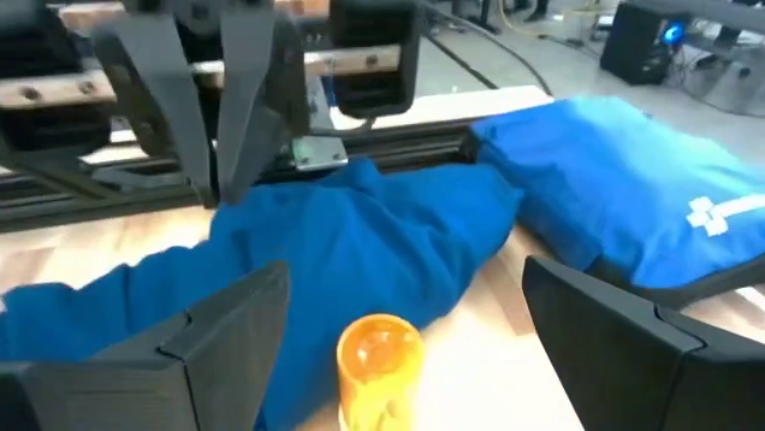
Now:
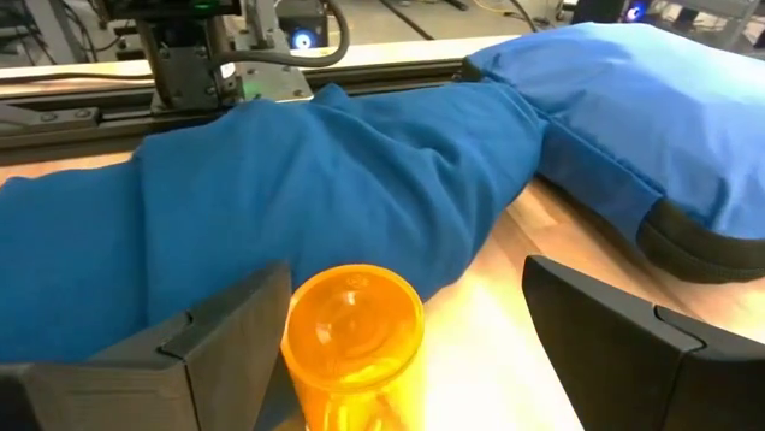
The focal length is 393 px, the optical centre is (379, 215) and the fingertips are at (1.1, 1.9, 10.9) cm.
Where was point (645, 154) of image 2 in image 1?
[592, 220]
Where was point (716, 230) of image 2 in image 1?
[634, 281]
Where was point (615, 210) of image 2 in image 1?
[573, 259]
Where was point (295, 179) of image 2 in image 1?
[334, 250]
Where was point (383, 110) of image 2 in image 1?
[397, 191]
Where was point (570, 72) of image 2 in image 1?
[550, 147]
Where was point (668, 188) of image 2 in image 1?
[605, 247]
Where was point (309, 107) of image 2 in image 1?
[346, 191]
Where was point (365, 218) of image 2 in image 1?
[379, 278]
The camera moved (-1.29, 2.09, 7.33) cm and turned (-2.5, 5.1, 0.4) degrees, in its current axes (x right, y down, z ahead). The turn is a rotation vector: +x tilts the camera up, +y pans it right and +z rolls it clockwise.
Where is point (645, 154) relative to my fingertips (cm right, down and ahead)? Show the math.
In image 1: (592, 220)
Lens distortion: small
Corrected for the turn = (592, 220) rotated by (2.5, -5.1, -0.4) degrees = (549, 202)
Shift in x = 549 - 645 = -96 px
Pixels from centre = 549 - 379 = 170 px
Depth = (focal length * move right - pixels from centre * move ahead) / shift = (393 * (-1.29) - 170 * 7.33) / (-96) = (-506.97 - 1246.1) / (-96) = -1753.07 / (-96) = 18.3 cm
Right of the camera = (x - centre x) * depth / focal length = (645 - 379) * 18.3 / 393 = 12.4 cm
Down from the camera = (y - centre y) * depth / focal length = (154 - 215) * 18.3 / 393 = -2.8 cm
From the fingertips = (right, down, depth) - fingertips = (12.4, -2.8, 18.3) - (1.1, 1.9, 10.9) = (11.3, -4.7, 7.4) cm
Between the fingers? no
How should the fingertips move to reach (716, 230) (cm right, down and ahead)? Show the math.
In image 1: (634, 281)
Lens distortion: small
Corrected for the turn = (634, 281) rotated by (2.5, -5.1, -0.4) degrees = (586, 259)
Shift in x = 586 - 716 = -130 px
Pixels from centre = 586 - 379 = 207 px
Depth = (focal length * move right - pixels from centre * move ahead) / shift = (393 * (-1.29) - 207 * 7.33) / (-130) = (-506.97 - 1517.31) / (-130) = -2024.28 / (-130) = 15.6 cm
Right of the camera ≈ 13.6 cm
Down from the camera ≈ 0.6 cm
From the fingertips = (right, down, depth) - fingertips = (13.6, 0.6, 15.6) - (1.1, 1.9, 10.9) = (12.5, -1.3, 4.7) cm
Between the fingers? no
